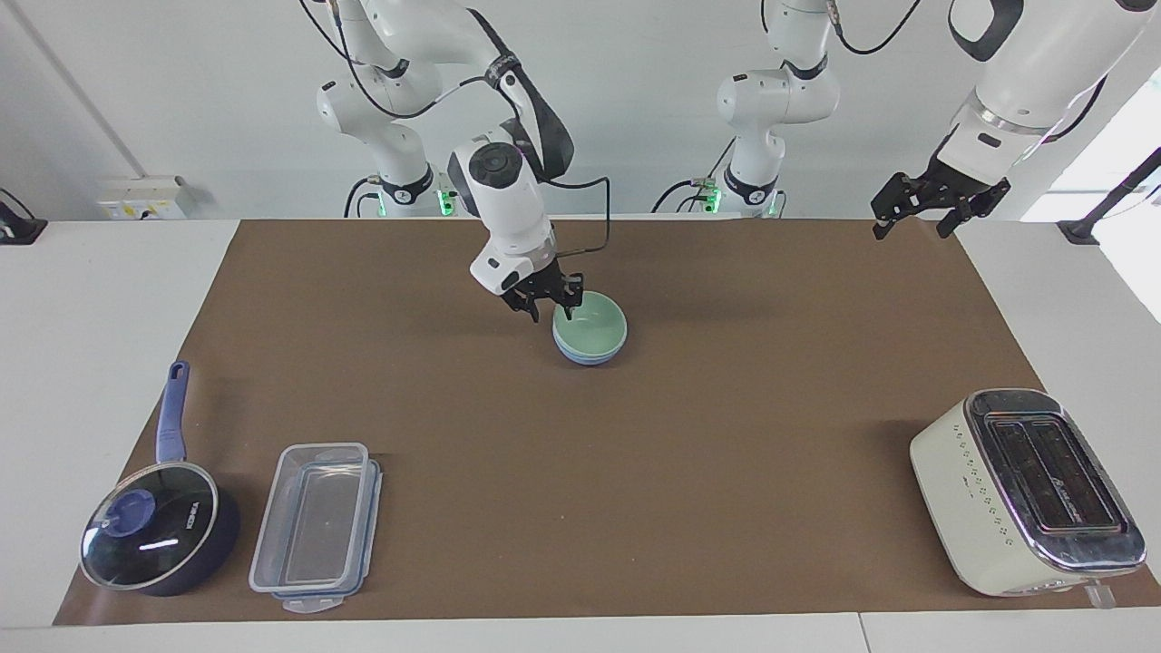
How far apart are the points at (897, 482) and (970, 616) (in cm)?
20.0
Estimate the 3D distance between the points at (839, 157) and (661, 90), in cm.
69.9
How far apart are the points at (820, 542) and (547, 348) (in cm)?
55.3
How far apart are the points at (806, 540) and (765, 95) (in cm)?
82.9
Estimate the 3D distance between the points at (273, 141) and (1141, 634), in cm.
226.7
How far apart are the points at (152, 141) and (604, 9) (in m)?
1.449
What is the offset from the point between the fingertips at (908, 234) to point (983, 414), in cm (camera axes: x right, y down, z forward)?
11.9, 25.0, 2.3
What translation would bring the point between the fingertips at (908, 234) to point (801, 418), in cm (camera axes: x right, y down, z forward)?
-6.5, 28.6, 20.7
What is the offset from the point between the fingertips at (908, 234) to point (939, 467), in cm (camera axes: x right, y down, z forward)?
9.8, 34.1, 8.6
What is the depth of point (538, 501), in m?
0.880
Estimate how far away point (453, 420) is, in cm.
96.0
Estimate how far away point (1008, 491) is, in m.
0.728
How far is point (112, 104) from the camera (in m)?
1.629
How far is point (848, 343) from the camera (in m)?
1.067
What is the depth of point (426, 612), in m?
0.784
